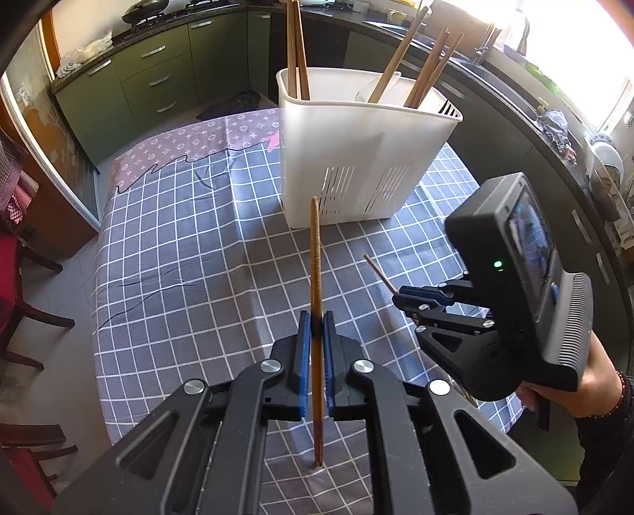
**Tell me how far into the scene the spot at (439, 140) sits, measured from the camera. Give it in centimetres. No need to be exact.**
In this image, the depth of the spot at (439, 140) is roughly 17 cm.

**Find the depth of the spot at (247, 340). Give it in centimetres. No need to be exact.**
The spot at (247, 340) is at a depth of 21 cm.

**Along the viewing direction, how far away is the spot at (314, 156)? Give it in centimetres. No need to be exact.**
The estimated depth of the spot at (314, 156) from the camera is 17 cm.

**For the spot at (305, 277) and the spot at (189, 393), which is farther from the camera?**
Of the two, the spot at (305, 277) and the spot at (189, 393), the farther is the spot at (305, 277).

